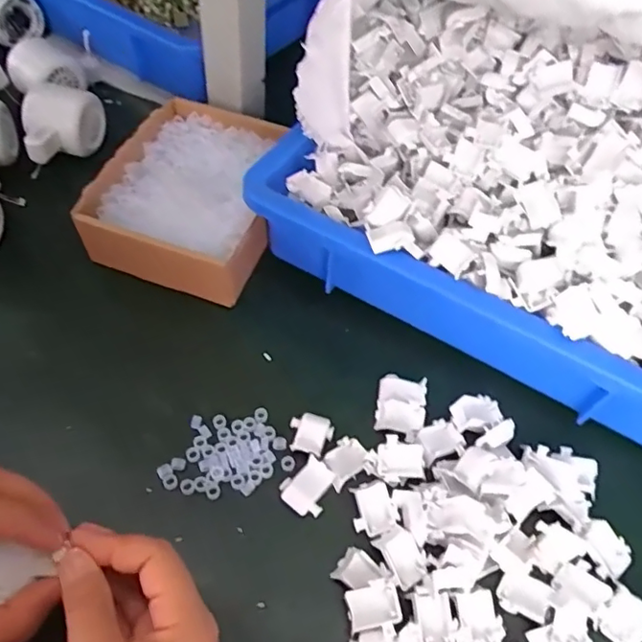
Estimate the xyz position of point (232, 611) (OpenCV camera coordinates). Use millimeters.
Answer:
(-52, 169, 333)

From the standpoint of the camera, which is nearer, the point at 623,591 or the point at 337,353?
the point at 623,591

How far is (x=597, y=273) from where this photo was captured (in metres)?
0.360

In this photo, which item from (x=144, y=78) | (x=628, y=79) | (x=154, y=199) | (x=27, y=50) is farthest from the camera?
(x=144, y=78)

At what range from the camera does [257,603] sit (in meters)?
0.336

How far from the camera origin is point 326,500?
37.1cm

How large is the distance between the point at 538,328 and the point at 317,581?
0.209 metres

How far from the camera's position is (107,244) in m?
0.442

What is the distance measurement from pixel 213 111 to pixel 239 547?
36.3 cm

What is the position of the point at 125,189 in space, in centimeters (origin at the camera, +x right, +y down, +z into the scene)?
(-16.0, -10.7, 46.6)

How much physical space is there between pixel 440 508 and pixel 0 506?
0.807 ft

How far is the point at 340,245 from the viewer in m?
0.395

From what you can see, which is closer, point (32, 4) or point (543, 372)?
point (543, 372)

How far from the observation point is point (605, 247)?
0.388 metres

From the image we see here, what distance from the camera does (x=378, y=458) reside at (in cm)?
37.9

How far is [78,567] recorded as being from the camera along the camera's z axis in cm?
28.1

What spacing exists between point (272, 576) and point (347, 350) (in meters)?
0.170

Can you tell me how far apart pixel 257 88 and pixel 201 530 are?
1.336ft

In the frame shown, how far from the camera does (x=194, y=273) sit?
0.432 m

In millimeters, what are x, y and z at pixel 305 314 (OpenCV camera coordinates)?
(-13, -5, 458)

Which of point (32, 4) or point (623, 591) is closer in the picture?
point (623, 591)

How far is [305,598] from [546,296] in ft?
0.786

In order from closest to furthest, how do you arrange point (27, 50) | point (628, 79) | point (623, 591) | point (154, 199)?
point (623, 591), point (628, 79), point (154, 199), point (27, 50)
